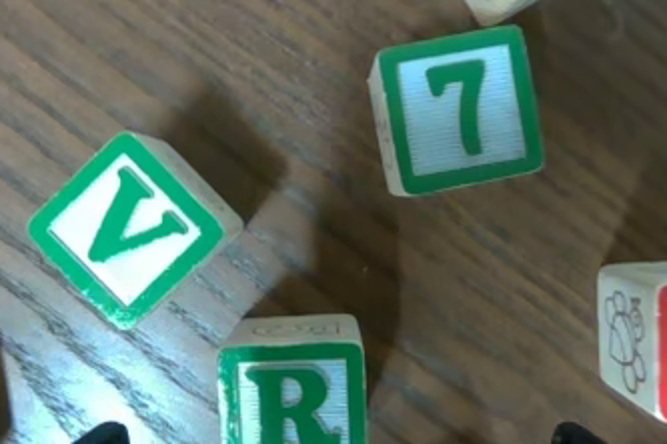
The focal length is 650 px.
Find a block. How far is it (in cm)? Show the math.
Position in the image: (135, 225)
Edge pixels: (79, 170), (183, 279)
Span in pixels = √((183 − 79)² + (279 − 170)²) = 151 px
True span ≈ 3.0 cm
Depth = focal length × true span / span in pixels = 650 × 3.0 / 151 = 12.9 cm
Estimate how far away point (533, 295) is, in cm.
16.3
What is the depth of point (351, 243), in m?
0.162
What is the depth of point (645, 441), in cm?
16.6
